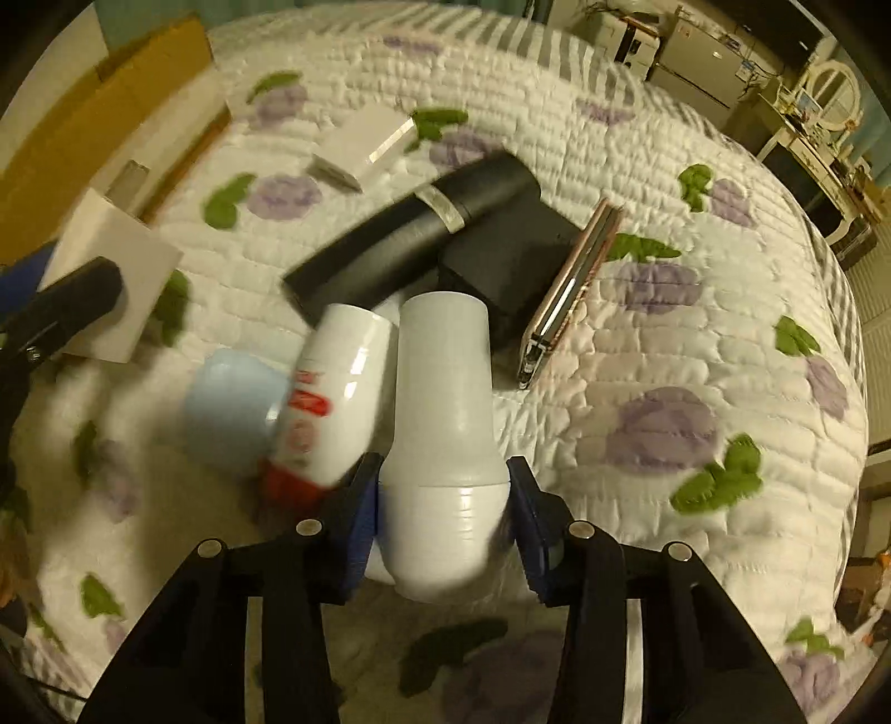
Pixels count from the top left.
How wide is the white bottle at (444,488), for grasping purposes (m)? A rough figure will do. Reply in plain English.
I'd put it at 0.03 metres.
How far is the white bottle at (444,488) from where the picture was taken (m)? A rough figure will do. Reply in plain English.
0.09 metres or so.
